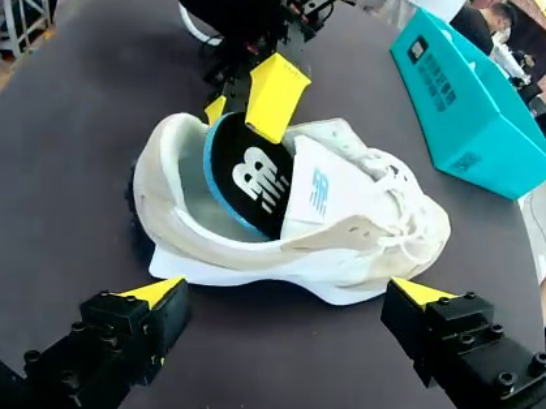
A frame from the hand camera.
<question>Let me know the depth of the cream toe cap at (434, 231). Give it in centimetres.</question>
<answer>21.8</answer>
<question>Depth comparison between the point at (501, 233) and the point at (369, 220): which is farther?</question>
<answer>point at (501, 233)</answer>
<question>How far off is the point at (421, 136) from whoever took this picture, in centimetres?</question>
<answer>39.9</answer>
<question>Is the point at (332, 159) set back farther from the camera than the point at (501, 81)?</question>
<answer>no</answer>
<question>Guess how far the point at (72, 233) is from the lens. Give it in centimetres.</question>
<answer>18.6</answer>
